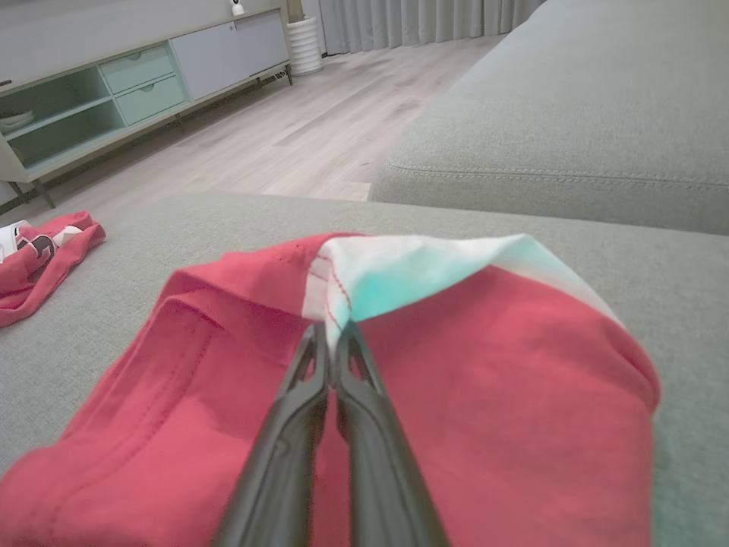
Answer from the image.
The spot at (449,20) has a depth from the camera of 3.23 meters.
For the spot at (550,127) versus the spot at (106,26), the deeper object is the spot at (106,26).
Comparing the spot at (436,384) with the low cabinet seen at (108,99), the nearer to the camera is the spot at (436,384).
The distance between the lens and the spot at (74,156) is 1.66 meters.
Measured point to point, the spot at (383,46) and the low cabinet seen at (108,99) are 2.56 meters apart.
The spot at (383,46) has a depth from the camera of 3.56 meters.
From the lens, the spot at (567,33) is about 0.76 meters away.
